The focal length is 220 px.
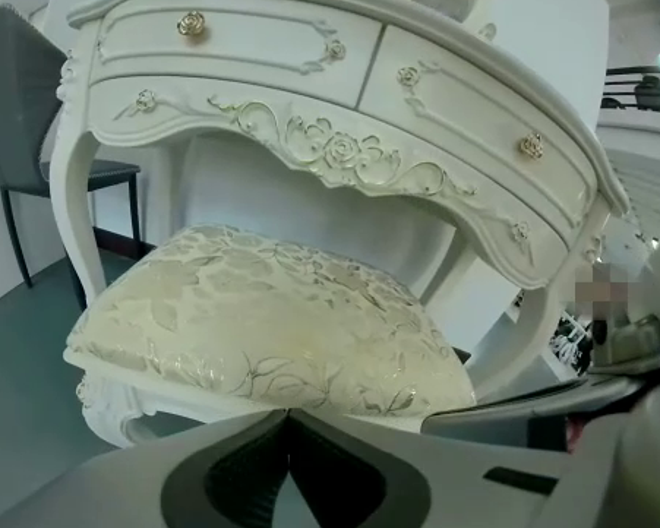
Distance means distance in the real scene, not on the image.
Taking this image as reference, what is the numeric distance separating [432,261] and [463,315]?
31.0cm

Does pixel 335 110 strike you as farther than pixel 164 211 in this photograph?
No

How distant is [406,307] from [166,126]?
36.3cm

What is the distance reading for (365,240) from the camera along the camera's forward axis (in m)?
0.748

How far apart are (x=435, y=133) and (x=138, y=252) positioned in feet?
3.259

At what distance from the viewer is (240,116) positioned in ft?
0.734

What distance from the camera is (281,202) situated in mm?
689

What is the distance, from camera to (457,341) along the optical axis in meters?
0.931

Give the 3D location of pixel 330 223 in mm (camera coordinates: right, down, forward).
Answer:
(2, -132, 721)

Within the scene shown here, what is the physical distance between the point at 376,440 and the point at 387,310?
0.526 ft

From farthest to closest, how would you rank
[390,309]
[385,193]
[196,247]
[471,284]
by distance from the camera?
1. [471,284]
2. [385,193]
3. [390,309]
4. [196,247]

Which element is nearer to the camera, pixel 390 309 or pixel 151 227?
pixel 390 309

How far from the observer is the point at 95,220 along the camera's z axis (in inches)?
25.61

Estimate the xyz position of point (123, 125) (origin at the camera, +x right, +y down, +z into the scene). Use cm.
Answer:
(-25.3, -20.2, 19.4)

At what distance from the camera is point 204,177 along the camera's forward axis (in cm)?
63.9

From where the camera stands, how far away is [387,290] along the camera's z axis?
0.268m

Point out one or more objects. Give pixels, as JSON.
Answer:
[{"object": "grey chair", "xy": [16, 97]}, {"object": "stool", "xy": [265, 322]}, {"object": "white dressing table", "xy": [395, 97]}]

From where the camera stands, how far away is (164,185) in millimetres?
558
